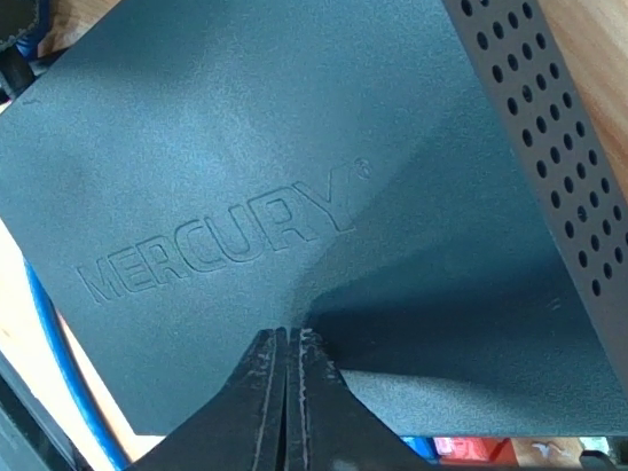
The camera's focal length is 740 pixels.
(1) What's the distance to point (410, 194) from the camera position? Round it.
Solution: From the viewpoint of this photo, point (410, 194) is 4 inches away.
(2) What's the distance to point (17, 199) from the camera position? Round it.
Solution: From the viewpoint of this photo, point (17, 199) is 8 inches away.
(3) What's the distance to the switch at (322, 143) from the camera position? Round it.
Solution: From the viewpoint of this photo, the switch at (322, 143) is 5 inches away.
(4) What's the distance to point (449, 170) from the camera position? Round it.
Solution: From the viewpoint of this photo, point (449, 170) is 4 inches away.
(5) What's the distance to point (78, 265) from the camera position? Round it.
Solution: From the viewpoint of this photo, point (78, 265) is 8 inches away.
(6) What's the distance to point (284, 96) from the camera position? Round it.
Solution: From the viewpoint of this photo, point (284, 96) is 5 inches away.
